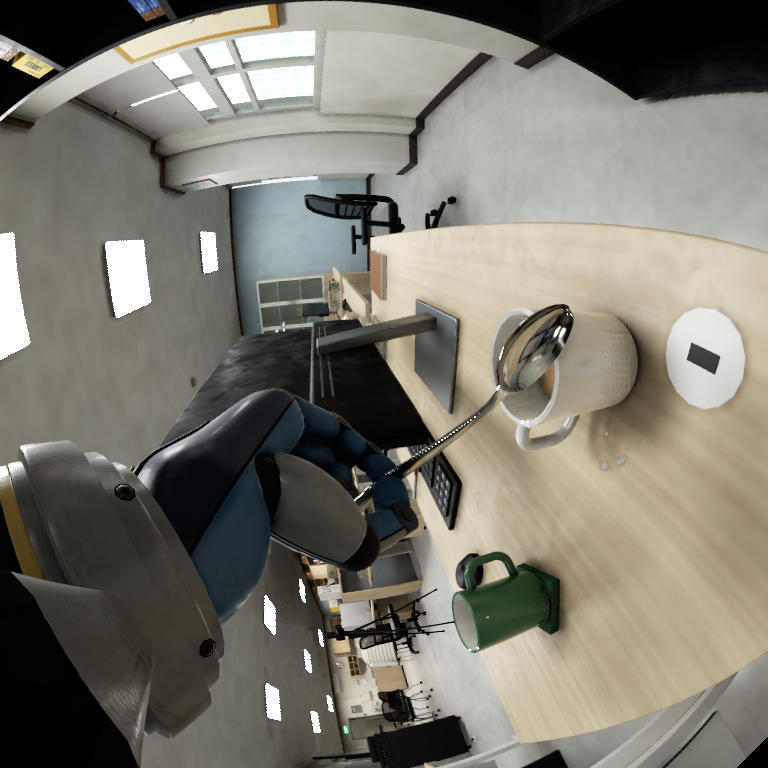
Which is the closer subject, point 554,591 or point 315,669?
point 554,591

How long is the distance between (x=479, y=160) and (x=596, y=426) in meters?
1.864

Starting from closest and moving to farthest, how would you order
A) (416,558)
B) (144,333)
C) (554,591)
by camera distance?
(554,591) → (144,333) → (416,558)

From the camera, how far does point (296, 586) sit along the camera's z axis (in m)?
6.745

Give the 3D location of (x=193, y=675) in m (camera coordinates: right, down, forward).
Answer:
(-0.029, 0.044, 0.026)

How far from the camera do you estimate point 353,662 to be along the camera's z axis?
8.041 metres

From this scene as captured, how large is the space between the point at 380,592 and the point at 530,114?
491.6 cm

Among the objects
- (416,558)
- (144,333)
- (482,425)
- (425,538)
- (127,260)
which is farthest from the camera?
(416,558)

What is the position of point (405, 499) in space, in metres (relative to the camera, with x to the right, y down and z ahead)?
(0.009, 0.048, 0.125)

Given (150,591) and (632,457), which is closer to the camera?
(150,591)

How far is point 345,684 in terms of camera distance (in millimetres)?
7379

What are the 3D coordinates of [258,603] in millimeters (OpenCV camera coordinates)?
(-1873, 3276, 3630)

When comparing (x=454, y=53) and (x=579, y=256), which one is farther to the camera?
(x=454, y=53)

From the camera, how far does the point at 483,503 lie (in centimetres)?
45.3

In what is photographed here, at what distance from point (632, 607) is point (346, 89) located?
2.652 metres

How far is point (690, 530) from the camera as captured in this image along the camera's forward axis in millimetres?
124

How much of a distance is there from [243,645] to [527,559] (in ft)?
13.579

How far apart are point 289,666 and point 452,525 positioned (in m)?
6.268

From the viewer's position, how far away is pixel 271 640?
3597 millimetres

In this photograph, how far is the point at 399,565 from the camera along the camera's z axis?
4.208 m

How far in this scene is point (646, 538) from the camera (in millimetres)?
162

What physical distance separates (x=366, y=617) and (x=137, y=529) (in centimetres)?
573.2

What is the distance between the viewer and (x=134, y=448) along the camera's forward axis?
1.725m
